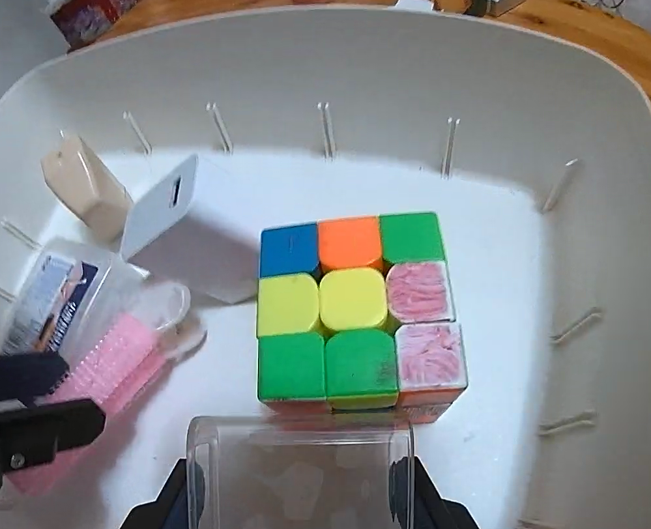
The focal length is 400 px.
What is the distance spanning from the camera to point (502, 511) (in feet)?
0.380

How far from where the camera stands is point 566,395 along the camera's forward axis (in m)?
0.125

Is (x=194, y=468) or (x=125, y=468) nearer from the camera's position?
(x=194, y=468)

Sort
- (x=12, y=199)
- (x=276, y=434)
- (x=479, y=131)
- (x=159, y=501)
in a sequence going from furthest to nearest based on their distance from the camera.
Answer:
1. (x=12, y=199)
2. (x=479, y=131)
3. (x=276, y=434)
4. (x=159, y=501)

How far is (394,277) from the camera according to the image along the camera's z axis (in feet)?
0.351

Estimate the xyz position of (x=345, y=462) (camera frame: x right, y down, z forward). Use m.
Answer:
(0.006, 0.051, 0.096)

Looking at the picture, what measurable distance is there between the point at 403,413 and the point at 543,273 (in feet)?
0.327

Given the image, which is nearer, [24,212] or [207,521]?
[207,521]

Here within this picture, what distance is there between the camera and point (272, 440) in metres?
0.100

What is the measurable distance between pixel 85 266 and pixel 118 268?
16 mm

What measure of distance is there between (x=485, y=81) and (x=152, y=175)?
18.2 cm

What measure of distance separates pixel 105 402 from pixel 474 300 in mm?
151

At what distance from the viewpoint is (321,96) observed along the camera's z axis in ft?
0.575

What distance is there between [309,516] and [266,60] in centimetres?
17.7

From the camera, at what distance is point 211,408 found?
0.488ft

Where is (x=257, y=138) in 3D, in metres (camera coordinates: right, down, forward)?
(-0.035, -0.069, 0.207)

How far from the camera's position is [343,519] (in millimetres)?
90

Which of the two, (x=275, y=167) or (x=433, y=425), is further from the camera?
(x=275, y=167)

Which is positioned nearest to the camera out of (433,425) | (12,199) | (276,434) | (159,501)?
(159,501)

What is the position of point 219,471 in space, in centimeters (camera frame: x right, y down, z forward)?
(-2.9, 5.6, 9.7)

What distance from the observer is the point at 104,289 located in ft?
0.500

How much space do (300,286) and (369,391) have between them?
34 mm

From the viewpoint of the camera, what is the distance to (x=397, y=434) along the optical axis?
0.322 feet
